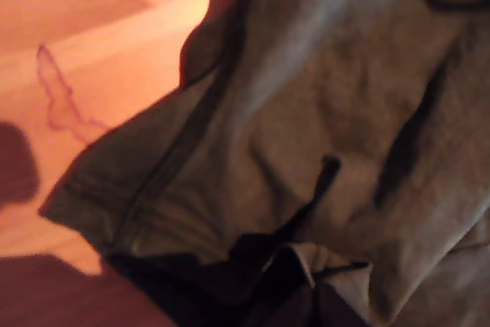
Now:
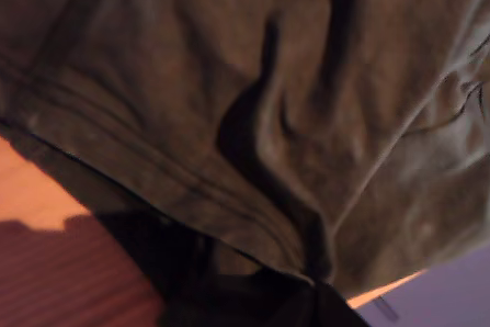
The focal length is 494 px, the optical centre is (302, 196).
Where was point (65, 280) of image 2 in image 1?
out of view
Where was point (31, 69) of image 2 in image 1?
[132, 201]
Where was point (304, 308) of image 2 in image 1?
on the gripper
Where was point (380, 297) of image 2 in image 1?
out of view
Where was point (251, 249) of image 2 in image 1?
out of view
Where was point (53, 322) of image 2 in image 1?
out of view
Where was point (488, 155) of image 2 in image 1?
out of view
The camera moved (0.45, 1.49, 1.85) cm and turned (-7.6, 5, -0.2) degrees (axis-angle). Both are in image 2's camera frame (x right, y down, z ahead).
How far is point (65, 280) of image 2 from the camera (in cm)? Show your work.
In image 1: out of view, so can't triangulate
Estimated depth ≈ 16.2 cm
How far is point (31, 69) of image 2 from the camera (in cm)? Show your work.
In image 1: (132, 201)
Lens distortion: small
Corrected for the turn = (132, 201) rotated by (7.6, -5, 0.2) degrees = (81, 133)
Parallax in y = 133 − 69 = 64 px
Pixels from centre = 133 − 196 = -63 px
Depth = (focal length × move down − pixels from centre × move ahead) ÷ parallax = (494 × 1.49 − (-63) × 1.85) ÷ 64 = (736.06 − (-116.55)) ÷ 64 = 852.61 ÷ 64 = 13.3 cm
